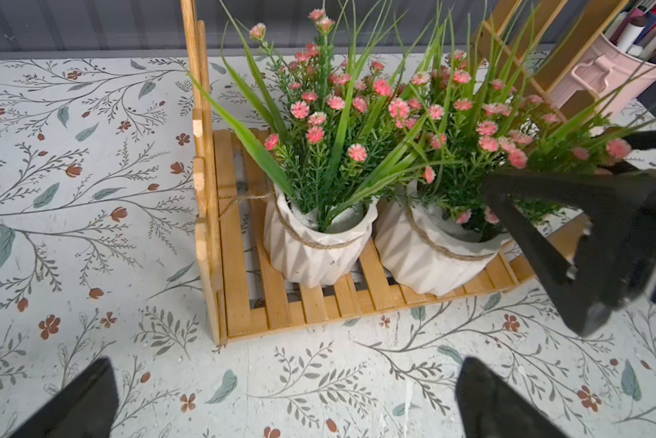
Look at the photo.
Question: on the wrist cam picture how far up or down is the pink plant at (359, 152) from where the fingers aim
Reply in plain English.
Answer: The up/down move of the end effector in its own frame that lines it up with the pink plant at (359, 152) is 4 millimeters up.

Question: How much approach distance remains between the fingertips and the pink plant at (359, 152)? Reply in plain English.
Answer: In the gripper's forward direction, the gap from the tips to the pink plant at (359, 152) measures 133 millimeters.

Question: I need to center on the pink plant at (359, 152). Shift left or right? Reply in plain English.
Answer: For alignment with the pink plant at (359, 152), the direction of travel is right.

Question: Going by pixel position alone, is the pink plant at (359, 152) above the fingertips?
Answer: Yes.

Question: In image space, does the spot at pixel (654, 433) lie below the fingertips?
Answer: Yes.

